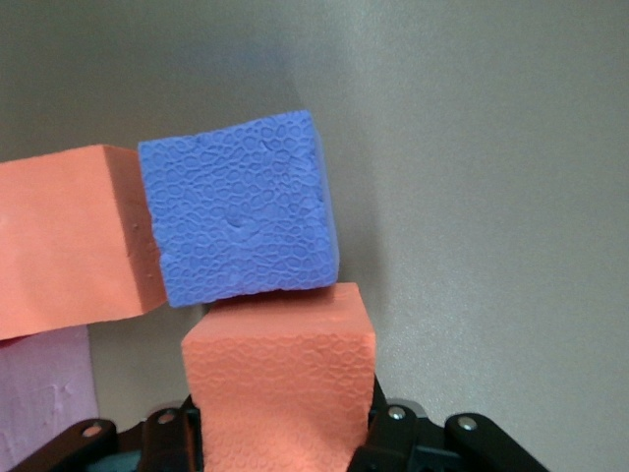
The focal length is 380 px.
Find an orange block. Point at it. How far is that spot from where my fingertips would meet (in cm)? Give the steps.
Where the fingertips would meet: at (291, 376), depth: about 16.4 cm
Orange block: at (281, 387), depth: about 11.6 cm
Ahead = object depth - fingertip depth = 11.6 - 16.4 = -4.8 cm
Right of the fingertips: about 0.0 cm
Down from the fingertips: about -1.4 cm
Distance = sqrt(ahead^2 + right^2 + down^2) = sqrt((-4.8)^2 + 0.0^2 + (-1.4)^2) = 5.0 cm
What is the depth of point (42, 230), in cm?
12.9
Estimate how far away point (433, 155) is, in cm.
17.9
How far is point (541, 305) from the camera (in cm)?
18.4
